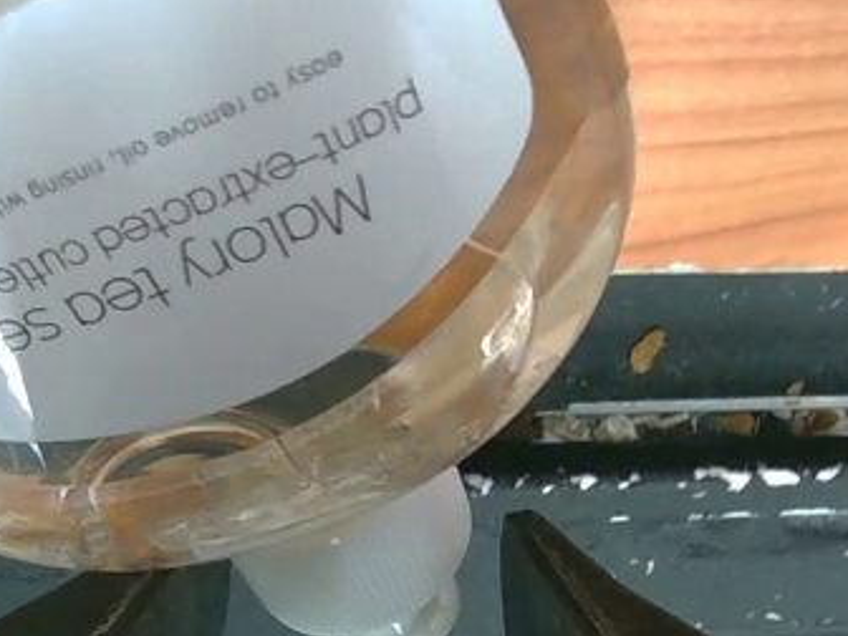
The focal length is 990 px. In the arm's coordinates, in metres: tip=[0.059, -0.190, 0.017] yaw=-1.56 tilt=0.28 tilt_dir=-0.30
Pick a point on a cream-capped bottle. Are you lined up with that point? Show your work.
Cream-capped bottle: pixel (135, 162)
Going straight down, the gripper lands at: (361, 527)
Error right in the picture: about -0.022 m
Error up in the picture: about 0.070 m
Picture right, in the arm's axes = (cos(yaw), sin(yaw)) = (cos(-1.56), sin(-1.56)) = (0.011, -1.000)
Picture up, in the arm's axes = (-sin(yaw), cos(yaw)) = (1.000, 0.011)
Move = error right * picture right + error up * picture up = -0.022 * (0.011, -1.000) + 0.070 * (1.000, 0.011) = (0.070, 0.023) m
Goal = tip + move = (0.059, -0.190) + (0.070, 0.023) = (0.129, -0.167) m
Length of the move = sqrt(0.070^2 + 0.023^2) = 0.074 m
Lined up (within 0.02 m)? 0.074 >= 0.02, so no
